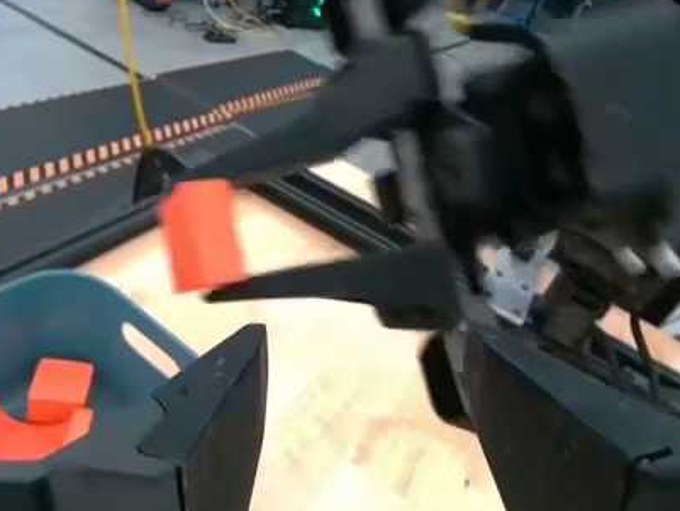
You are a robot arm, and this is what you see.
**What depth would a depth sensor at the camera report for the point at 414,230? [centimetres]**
19.7 centimeters

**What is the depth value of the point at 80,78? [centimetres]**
267.1 centimeters

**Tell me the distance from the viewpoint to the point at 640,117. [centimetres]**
13.7 centimeters

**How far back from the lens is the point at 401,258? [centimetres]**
17.3 centimeters

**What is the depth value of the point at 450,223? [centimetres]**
18.7 centimeters

